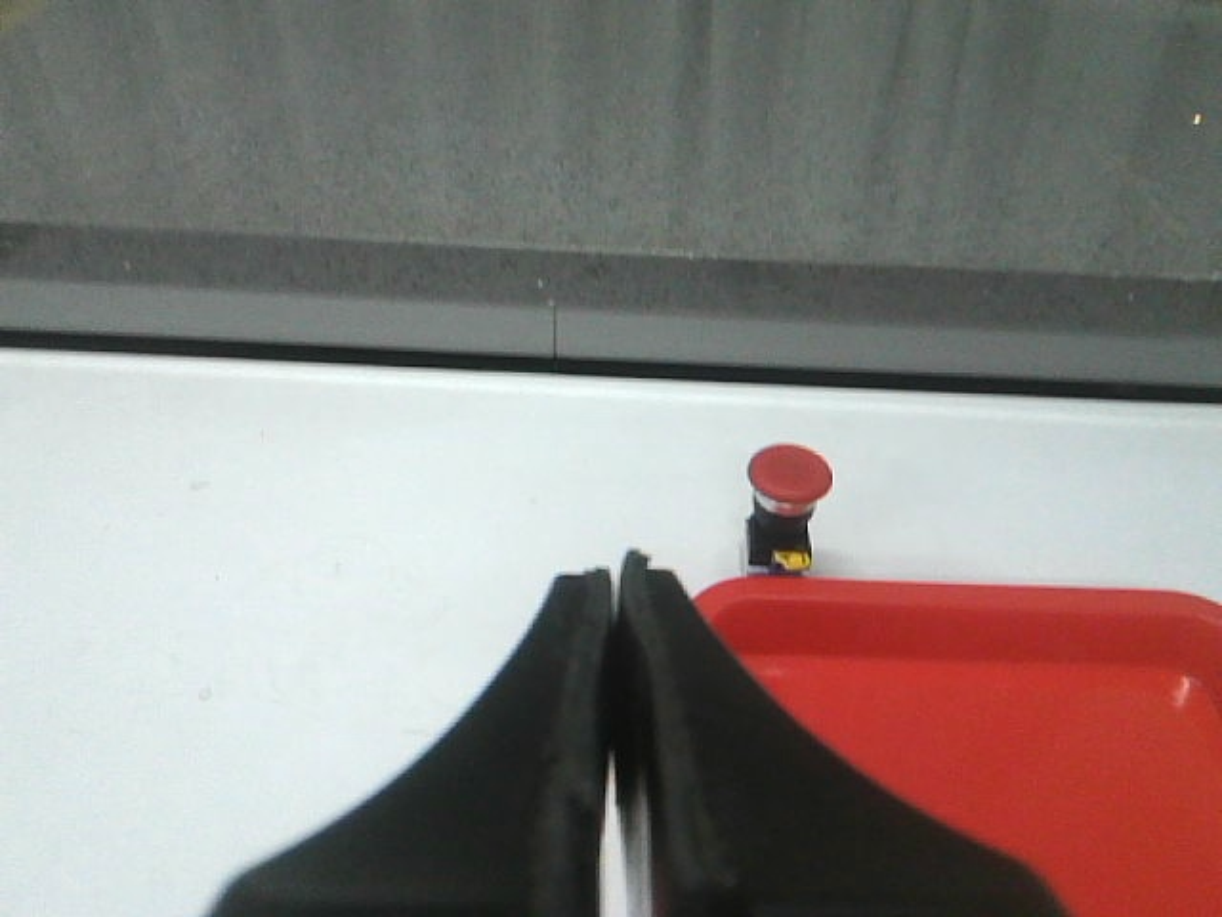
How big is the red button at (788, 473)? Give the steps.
True size ≈ 3.7 cm
Endpoints: (749, 473), (831, 473)
Size in pixels = 831 - 749 = 82 px
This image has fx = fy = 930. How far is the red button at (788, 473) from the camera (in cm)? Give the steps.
Depth = focal length · true size / size in pixels = 930 · 3.7 / 82 = 42.0 cm
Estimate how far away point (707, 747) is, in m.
0.074
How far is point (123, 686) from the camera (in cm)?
41.6
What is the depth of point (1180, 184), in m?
0.619
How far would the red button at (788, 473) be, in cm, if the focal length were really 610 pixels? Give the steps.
Depth = focal length · true size / size in pixels = 610 · 3.7 / 82 = 27.5 cm
